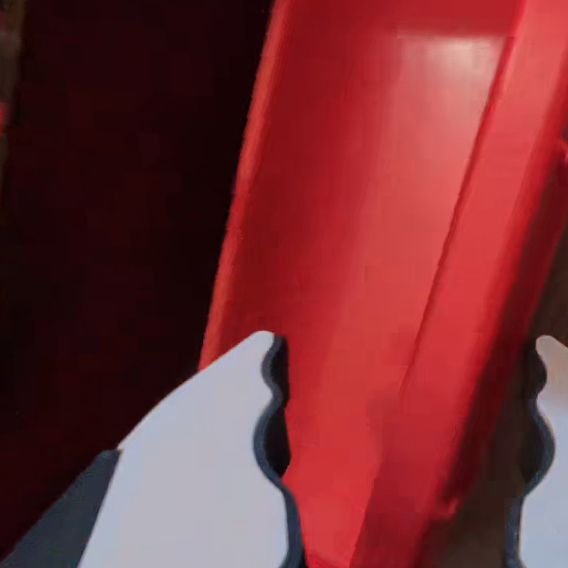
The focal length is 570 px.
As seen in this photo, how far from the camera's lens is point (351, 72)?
0.181m

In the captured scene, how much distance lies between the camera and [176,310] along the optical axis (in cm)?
19.2

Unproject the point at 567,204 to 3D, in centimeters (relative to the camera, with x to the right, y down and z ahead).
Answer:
(6.1, -1.7, 11.5)

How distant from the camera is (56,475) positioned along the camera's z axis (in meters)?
0.170

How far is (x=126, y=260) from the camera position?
171mm

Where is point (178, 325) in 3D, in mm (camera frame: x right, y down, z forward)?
(-32, 15, 195)

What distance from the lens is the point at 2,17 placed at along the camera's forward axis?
0.245 m

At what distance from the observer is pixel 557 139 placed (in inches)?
3.86

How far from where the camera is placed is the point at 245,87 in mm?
193

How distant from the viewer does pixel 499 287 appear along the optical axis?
0.330 ft

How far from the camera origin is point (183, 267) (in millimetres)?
190
